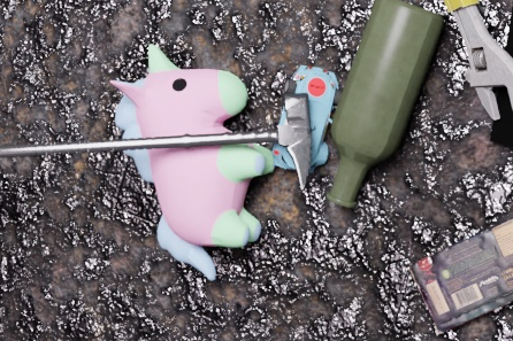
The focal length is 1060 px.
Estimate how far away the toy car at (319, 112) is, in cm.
106.1
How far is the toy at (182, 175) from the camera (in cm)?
108.1
